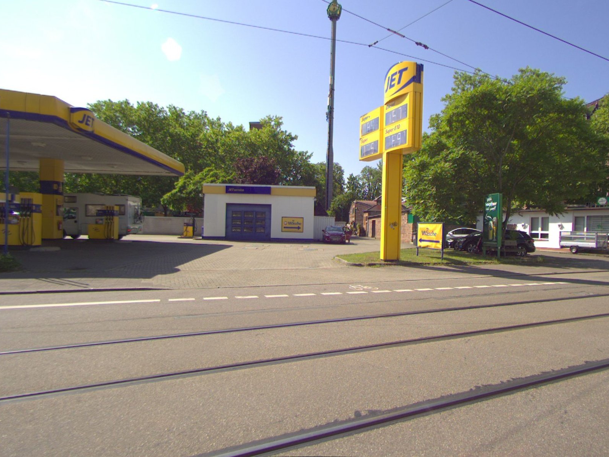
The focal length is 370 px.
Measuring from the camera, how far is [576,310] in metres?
7.29

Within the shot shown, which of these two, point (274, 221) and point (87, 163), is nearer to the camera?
point (87, 163)

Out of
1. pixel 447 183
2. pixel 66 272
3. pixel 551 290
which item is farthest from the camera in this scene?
pixel 447 183

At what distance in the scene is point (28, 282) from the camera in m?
9.20

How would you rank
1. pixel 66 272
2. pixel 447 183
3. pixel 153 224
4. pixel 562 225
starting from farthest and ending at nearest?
pixel 153 224 > pixel 562 225 > pixel 447 183 > pixel 66 272

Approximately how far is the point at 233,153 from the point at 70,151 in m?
29.2

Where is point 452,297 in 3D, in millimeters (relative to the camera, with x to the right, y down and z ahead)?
(3424, 1525, 8568)

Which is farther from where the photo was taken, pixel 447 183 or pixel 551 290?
pixel 447 183

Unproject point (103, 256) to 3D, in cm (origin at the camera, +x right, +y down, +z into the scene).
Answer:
(-770, 103, 1461)

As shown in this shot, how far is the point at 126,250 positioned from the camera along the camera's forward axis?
56.1 ft

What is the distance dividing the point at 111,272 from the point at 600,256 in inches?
1093

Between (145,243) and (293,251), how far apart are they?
8.27 metres

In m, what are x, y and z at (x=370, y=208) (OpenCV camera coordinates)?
(10.05, -2.95, 56.97)

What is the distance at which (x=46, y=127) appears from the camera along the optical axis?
49.5ft

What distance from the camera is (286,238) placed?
31.5m

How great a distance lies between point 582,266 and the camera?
16.9m

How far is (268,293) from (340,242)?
2093cm

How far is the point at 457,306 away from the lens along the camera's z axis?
7367 millimetres

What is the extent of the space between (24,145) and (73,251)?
8047 millimetres

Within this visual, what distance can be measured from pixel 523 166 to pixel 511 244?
427cm

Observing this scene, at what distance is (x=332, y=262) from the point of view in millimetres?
15231

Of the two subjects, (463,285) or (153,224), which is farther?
(153,224)

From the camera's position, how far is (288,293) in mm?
8407
